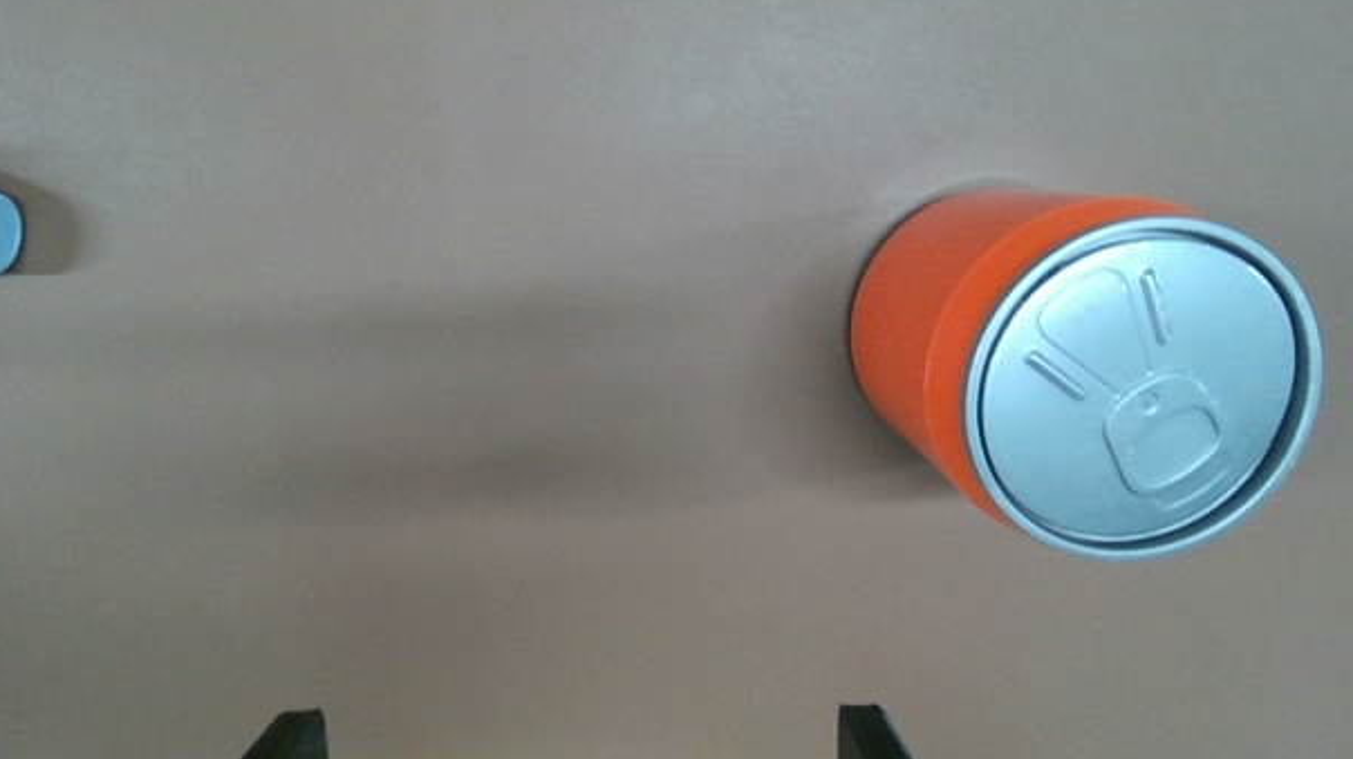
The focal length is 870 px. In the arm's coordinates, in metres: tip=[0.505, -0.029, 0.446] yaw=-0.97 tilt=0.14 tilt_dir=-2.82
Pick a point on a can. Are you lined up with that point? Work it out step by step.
Can: at (1100, 361)
Where the gripper would land: (643, 332)
Gap right in the image ≈ 0.214 m
Gap up in the image ≈ 0.018 m, ignoring height (the point only appears below the landing spot because of the viewpoint)
Image right, in the arm's axes = (cos(yaw), sin(yaw)) = (cos(-0.97), sin(-0.97)) = (0.565, -0.825)
Image up, in the arm's axes = (-sin(yaw), cos(yaw)) = (0.825, 0.565)
Move = gap right × image right + gap up × image up = 0.214 × (0.565, -0.825) + 0.018 × (0.825, 0.565) = (0.136, -0.166) m
Target = tip + move = (0.505, -0.029) + (0.136, -0.166) = (0.641, -0.195) m
Length of the move = √(0.136² + (-0.166)²) = 0.215 m
Lined up (within 0.02 m)? 0.215 ≥ 0.02, so no
